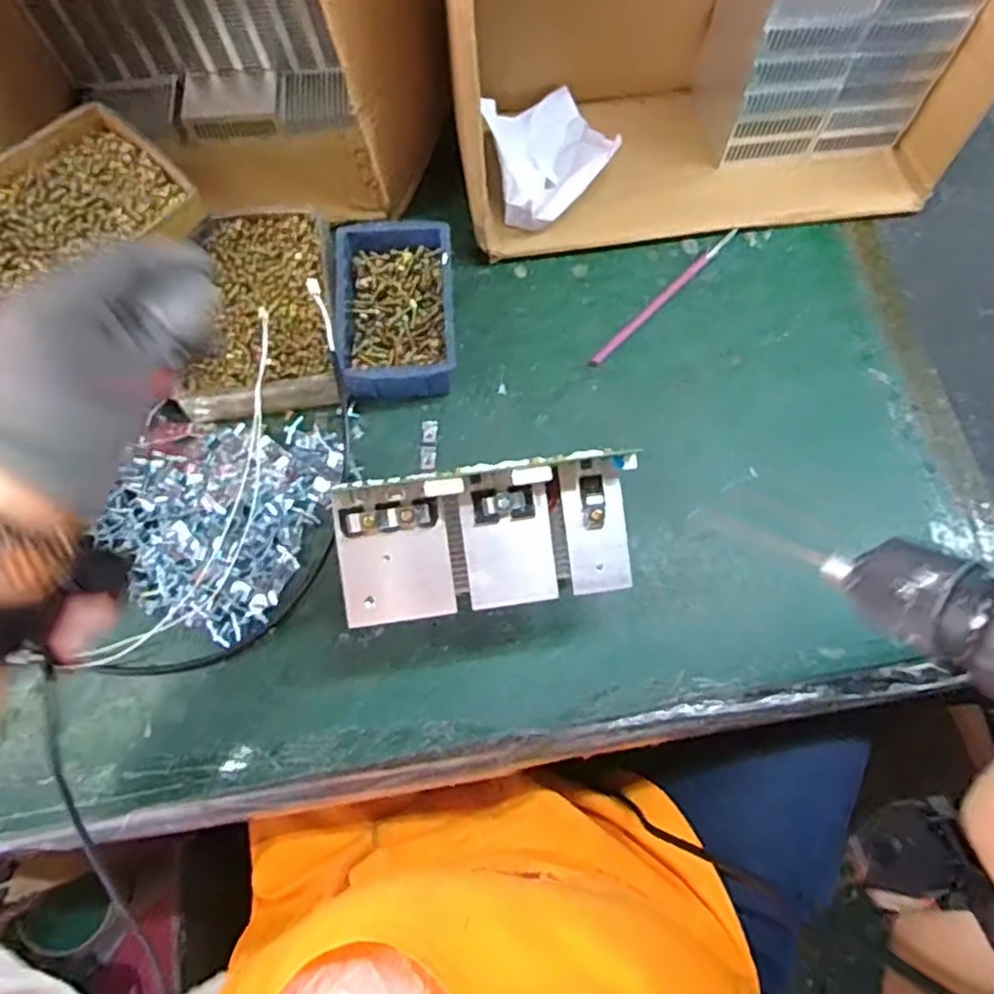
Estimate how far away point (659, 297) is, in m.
0.61
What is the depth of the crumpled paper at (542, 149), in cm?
62.2
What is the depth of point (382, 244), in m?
0.56
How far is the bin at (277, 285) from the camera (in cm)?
58.0
